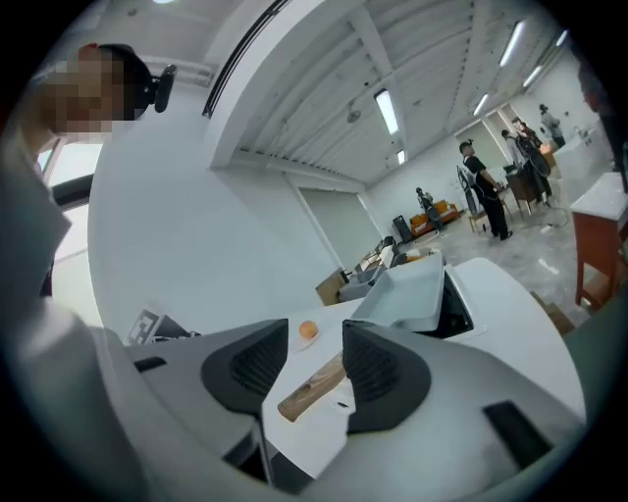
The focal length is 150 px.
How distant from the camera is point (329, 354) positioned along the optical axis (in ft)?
1.223

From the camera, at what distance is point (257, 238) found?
1415 millimetres

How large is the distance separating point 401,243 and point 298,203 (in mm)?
4907

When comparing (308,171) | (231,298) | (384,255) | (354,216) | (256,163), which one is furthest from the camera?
(354,216)

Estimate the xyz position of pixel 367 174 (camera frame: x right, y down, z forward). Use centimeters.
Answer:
(191.4, -269.7, 491.7)

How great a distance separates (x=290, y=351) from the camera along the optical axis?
49.7 cm

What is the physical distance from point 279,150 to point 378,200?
4846 mm

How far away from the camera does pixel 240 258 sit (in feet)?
3.981

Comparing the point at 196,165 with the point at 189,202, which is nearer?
the point at 189,202

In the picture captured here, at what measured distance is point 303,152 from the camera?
7.597ft

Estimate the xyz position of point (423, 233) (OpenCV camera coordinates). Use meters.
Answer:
(3.883, -0.496, 4.603)

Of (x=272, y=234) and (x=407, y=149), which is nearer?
(x=272, y=234)

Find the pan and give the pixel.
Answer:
[407, 295]

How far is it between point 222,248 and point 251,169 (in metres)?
1.248

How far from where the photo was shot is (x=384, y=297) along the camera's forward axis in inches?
12.70

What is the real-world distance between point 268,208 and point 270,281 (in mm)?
887

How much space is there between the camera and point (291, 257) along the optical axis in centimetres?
162.2

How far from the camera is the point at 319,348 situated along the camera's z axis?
0.430m

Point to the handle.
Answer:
(312,385)
